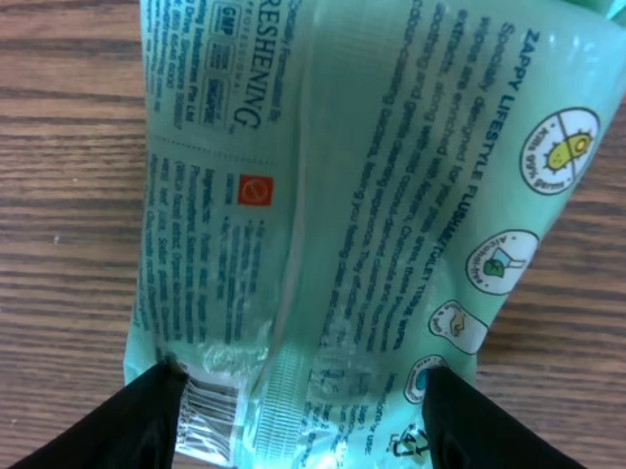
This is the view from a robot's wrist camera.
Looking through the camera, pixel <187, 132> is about 7.8 centimeters away.
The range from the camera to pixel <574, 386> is 10.3 centimeters.
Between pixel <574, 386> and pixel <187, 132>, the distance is 10.6 centimeters.
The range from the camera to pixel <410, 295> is 8.5 centimeters.
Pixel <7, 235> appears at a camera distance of 10.3 centimeters.
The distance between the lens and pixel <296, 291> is 8.6 centimeters.
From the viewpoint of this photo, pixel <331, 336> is 8.9 centimeters away.
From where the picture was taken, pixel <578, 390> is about 10.3 centimeters away.
